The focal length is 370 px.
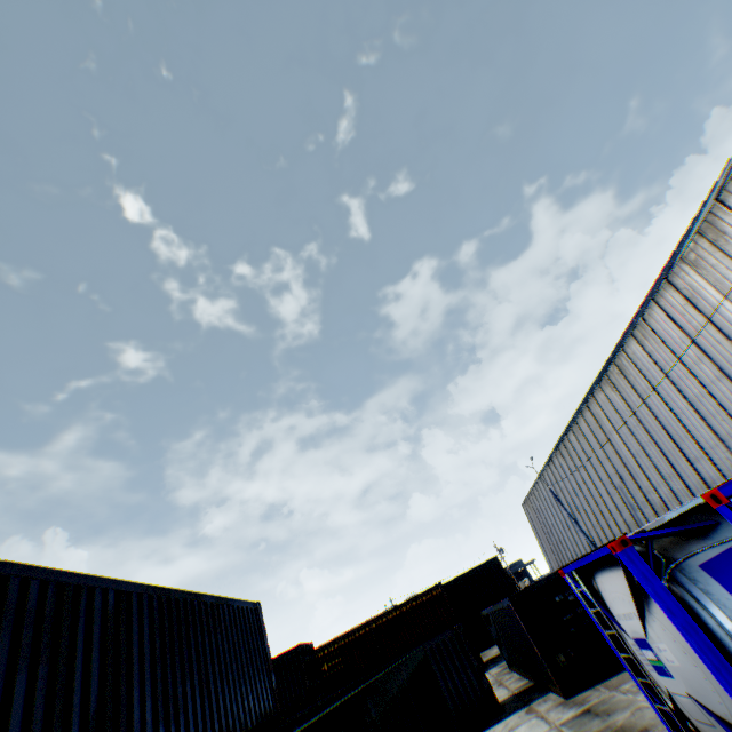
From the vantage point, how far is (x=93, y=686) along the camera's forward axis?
5266 millimetres

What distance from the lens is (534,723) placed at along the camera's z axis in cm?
1112

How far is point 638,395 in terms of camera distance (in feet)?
75.4

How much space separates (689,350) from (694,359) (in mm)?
521

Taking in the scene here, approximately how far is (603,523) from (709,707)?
32.1 metres

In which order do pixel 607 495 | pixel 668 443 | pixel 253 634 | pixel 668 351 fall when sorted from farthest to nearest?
pixel 607 495, pixel 668 443, pixel 668 351, pixel 253 634

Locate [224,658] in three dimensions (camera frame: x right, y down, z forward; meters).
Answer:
(-3.33, 6.89, 8.63)

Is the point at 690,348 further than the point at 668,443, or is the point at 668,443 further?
the point at 668,443

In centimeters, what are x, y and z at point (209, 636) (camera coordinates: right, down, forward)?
(-360, 624, 844)

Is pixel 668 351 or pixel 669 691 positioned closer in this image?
pixel 669 691

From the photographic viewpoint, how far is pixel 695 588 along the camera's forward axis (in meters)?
4.79

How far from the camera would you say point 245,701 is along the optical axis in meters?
8.63

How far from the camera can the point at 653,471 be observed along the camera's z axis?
23.3 metres

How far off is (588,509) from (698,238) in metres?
25.5

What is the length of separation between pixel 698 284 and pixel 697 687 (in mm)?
18576

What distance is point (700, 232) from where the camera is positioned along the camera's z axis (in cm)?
1645

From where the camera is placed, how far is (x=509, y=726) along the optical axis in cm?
1201

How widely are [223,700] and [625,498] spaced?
96.9ft

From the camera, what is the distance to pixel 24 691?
14.5 feet

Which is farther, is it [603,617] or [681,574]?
[603,617]

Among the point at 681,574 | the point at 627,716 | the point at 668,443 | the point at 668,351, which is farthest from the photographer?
the point at 668,443

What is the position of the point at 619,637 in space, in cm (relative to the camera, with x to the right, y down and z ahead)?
(425, 456, 614)

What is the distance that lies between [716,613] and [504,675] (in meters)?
21.3
